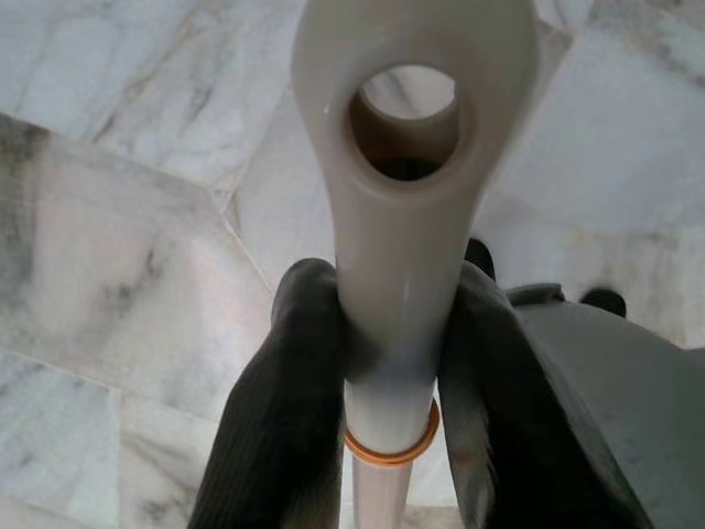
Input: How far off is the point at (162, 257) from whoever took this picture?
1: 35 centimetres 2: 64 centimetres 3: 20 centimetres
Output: 2: 64 centimetres
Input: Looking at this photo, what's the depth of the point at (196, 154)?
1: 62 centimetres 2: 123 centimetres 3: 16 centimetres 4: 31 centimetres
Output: 1: 62 centimetres
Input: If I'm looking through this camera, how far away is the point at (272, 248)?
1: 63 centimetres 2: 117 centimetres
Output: 1: 63 centimetres
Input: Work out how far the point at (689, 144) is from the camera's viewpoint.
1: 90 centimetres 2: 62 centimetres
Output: 2: 62 centimetres
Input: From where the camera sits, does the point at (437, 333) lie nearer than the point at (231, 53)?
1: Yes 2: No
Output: 1: Yes
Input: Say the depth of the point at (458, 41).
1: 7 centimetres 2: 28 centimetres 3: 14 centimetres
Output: 1: 7 centimetres
